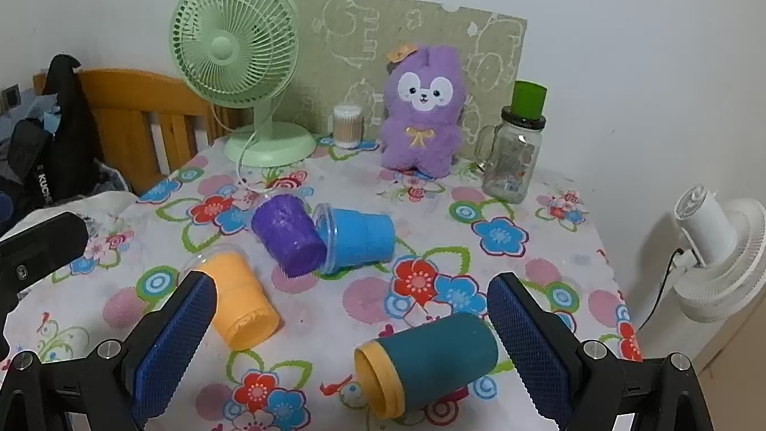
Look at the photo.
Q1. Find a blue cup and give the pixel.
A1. x=358, y=240

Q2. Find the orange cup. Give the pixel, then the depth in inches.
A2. x=241, y=301, 10.6 inches

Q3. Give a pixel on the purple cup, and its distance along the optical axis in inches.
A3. x=289, y=234, 13.8 inches

